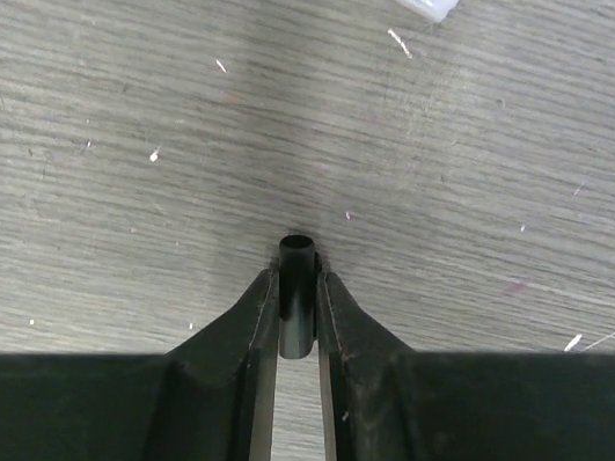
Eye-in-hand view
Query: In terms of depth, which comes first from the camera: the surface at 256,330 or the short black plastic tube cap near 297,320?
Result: The surface at 256,330 is closest.
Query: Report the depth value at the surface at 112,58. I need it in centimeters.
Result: Close to 12.2 cm.
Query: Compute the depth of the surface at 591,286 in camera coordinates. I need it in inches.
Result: I'd estimate 6.1 in.
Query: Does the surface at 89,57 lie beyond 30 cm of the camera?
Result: No
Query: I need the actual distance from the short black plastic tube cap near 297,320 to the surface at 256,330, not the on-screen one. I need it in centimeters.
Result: About 5.2 cm apart.
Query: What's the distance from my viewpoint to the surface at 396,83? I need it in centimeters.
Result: I'd say 12.6 cm.
